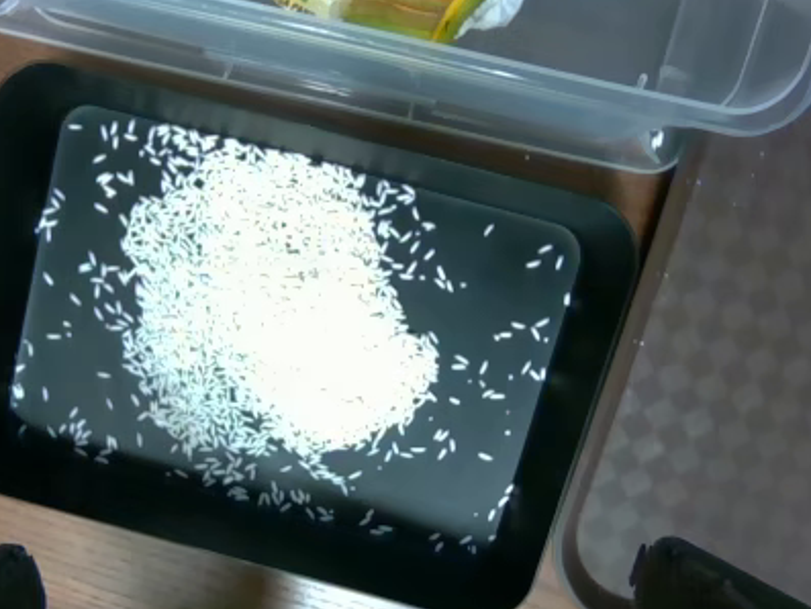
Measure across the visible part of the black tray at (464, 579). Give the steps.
Actual span: about 19.8 cm
Edge pixels: (217, 550), (329, 131)
Span in pixels = sqrt((329 - 217)^2 + (550 - 131)^2) = 434 px
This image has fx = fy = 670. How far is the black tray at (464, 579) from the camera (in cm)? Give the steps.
Distance = focal length * actual span / span in pixels = 670 * 19.8 / 434 = 30.6 cm
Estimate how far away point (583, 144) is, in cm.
29.1
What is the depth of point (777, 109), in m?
0.193
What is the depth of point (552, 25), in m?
0.288
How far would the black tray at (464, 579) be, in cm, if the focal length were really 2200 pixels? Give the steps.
Distance = focal length * actual span / span in pixels = 2200 * 19.8 / 434 = 100.4 cm
